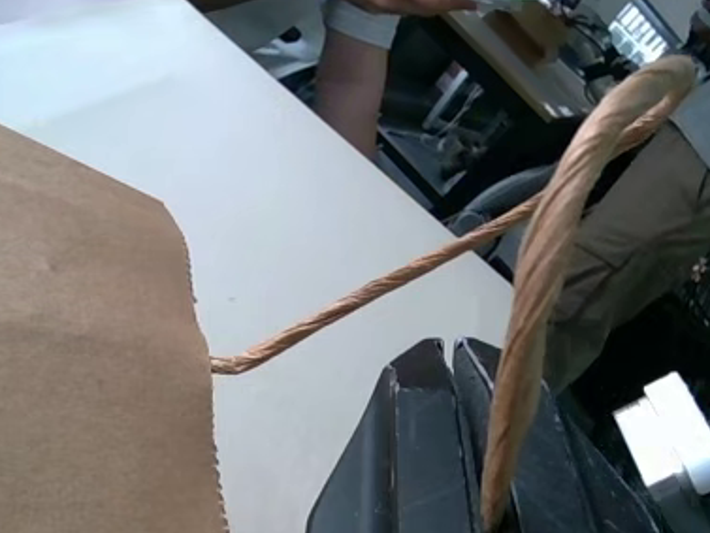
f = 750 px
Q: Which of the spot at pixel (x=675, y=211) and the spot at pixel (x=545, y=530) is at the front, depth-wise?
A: spot at pixel (x=545, y=530)
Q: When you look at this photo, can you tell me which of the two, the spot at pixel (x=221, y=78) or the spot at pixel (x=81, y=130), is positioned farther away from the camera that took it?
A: spot at pixel (x=221, y=78)
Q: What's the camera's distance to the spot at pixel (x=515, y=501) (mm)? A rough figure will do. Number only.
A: 63
